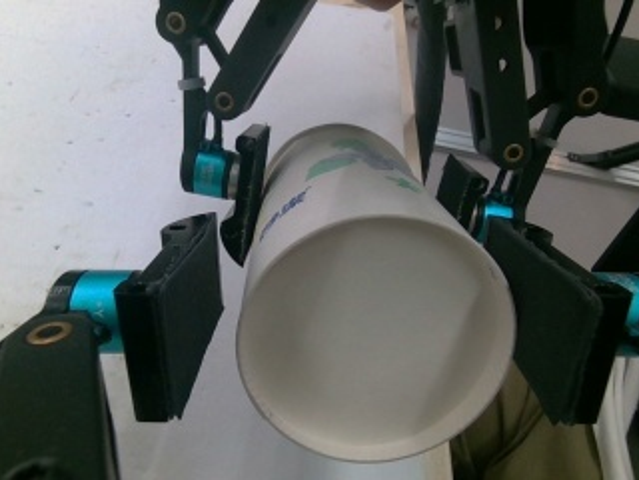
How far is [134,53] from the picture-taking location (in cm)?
35.0

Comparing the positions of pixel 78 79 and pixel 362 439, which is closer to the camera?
pixel 362 439

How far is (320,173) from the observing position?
89 mm

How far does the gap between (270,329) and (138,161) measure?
247 mm

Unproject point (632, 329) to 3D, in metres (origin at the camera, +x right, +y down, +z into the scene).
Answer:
(0.054, 0.015, 0.075)

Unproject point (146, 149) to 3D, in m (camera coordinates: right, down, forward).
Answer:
(-0.117, -0.062, 0.290)

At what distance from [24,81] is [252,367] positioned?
350 mm

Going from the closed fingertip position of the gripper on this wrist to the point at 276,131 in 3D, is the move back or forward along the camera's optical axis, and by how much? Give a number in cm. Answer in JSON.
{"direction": "forward", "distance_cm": 19.9}

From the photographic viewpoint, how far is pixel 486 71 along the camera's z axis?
10.8cm

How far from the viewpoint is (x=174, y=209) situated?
26.3cm

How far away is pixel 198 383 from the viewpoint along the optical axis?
202 mm

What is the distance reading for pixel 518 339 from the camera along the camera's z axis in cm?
9.1

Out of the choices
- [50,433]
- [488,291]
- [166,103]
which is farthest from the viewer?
[166,103]

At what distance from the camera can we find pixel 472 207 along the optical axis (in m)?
0.130

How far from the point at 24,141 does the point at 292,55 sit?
0.213 meters

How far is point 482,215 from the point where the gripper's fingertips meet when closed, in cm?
4.4

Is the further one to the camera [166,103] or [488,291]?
[166,103]

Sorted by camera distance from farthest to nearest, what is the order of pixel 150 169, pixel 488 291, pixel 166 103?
pixel 166 103
pixel 150 169
pixel 488 291

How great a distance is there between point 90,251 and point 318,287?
0.691ft

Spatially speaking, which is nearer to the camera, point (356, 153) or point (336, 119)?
point (356, 153)

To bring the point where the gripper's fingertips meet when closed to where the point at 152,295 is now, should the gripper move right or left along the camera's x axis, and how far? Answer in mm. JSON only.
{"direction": "left", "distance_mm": 36}

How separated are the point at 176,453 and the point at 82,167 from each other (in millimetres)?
188

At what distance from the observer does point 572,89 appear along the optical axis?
0.371 feet

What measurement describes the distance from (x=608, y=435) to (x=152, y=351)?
29.6cm

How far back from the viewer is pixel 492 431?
30.7 cm

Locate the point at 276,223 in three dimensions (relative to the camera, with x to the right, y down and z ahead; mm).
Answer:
(-8, -3, 79)

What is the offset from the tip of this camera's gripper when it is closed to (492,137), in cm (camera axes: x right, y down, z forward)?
(3.7, -3.3, 0.2)
